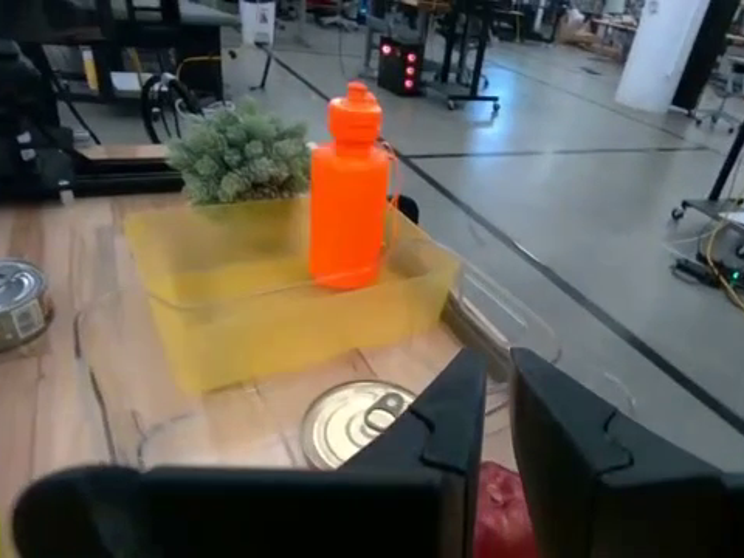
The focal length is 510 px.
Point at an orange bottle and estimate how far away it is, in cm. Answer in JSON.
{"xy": [349, 161], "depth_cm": 45.3}
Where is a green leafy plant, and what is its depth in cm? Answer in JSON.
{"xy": [239, 157], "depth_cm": 49.0}
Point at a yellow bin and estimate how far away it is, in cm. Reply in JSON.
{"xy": [253, 324], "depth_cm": 36.5}
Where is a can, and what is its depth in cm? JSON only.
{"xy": [2, 307], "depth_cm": 36.9}
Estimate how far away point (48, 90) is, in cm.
56.8
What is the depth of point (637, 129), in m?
5.39
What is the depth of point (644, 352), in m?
2.02
